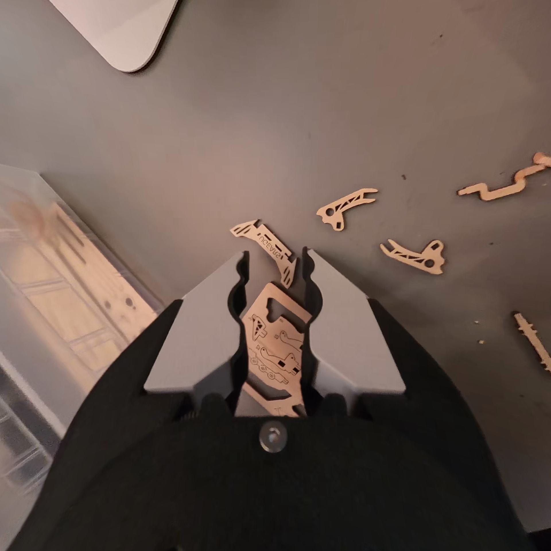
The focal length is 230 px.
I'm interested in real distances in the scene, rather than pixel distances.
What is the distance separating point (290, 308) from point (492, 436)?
146 mm

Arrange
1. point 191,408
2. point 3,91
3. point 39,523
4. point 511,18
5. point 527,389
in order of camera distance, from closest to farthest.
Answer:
point 39,523 → point 191,408 → point 511,18 → point 527,389 → point 3,91

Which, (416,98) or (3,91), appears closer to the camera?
(416,98)

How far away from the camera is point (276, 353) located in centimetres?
17.5

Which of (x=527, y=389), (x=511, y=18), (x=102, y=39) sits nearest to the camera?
(x=511, y=18)

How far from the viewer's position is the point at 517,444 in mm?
139

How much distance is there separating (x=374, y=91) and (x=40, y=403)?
0.223 meters

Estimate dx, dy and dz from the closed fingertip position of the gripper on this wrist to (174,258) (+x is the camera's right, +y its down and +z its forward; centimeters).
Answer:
(-8.3, 0.1, 3.8)

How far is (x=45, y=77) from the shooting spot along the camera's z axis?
190 mm

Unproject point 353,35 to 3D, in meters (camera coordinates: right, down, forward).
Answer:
(0.041, -0.126, 0.121)

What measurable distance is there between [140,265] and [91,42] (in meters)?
0.163

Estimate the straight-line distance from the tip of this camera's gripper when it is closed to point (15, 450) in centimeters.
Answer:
31.4

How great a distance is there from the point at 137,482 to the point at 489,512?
65 mm

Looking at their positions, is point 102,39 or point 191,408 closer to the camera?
point 191,408

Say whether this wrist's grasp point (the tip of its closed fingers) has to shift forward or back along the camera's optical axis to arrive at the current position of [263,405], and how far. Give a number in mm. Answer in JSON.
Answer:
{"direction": "forward", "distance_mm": 38}

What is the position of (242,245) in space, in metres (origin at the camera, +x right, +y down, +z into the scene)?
(-0.024, -0.022, 0.168)

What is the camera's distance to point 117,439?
0.171ft

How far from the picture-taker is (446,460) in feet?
0.160

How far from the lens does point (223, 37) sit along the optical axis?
14.1 centimetres

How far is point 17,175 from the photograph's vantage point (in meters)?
0.196

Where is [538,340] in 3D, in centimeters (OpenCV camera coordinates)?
(13.8, 3.4, 12.1)

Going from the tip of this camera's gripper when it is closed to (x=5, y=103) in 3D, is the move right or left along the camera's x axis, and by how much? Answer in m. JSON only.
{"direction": "left", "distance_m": 0.247}

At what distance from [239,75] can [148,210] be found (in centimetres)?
11.6

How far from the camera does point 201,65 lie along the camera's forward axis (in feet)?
0.488

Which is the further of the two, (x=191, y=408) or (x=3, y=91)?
(x=3, y=91)

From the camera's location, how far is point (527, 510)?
5.72 inches

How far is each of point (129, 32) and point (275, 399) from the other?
0.283 metres
